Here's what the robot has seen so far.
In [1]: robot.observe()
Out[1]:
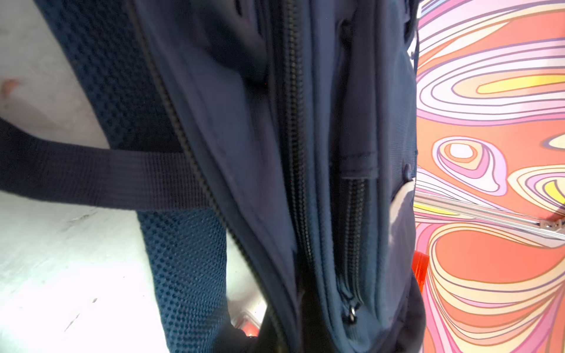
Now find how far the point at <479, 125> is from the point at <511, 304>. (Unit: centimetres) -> 48.5 centimetres
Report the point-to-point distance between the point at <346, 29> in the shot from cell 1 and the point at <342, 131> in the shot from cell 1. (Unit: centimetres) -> 3.3 centimetres
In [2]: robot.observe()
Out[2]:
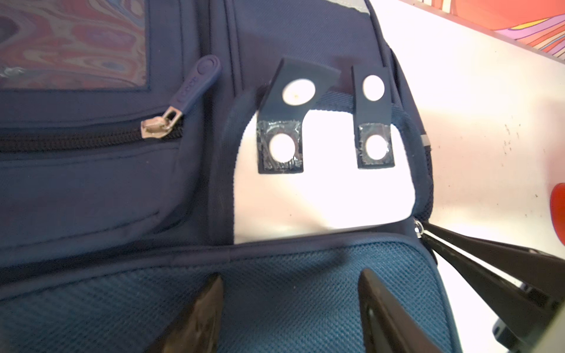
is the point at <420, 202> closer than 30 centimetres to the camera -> yes
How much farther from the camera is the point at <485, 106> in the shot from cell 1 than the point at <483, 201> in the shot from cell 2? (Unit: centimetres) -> 15.5 centimetres
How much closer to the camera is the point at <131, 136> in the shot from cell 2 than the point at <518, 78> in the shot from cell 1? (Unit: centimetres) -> 28.4 centimetres
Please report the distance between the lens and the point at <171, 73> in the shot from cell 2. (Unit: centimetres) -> 10.0 centimetres
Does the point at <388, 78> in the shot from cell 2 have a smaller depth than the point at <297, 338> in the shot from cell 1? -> no
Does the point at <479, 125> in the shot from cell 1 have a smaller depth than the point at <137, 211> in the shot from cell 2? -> no
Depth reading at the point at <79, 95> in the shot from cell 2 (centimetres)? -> 8.8 centimetres
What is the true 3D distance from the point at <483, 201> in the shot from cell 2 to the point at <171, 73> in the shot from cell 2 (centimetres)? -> 39.4 centimetres
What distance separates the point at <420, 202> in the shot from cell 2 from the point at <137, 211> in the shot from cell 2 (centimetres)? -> 16.0 centimetres
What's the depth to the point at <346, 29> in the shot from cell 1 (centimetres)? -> 7.1 centimetres
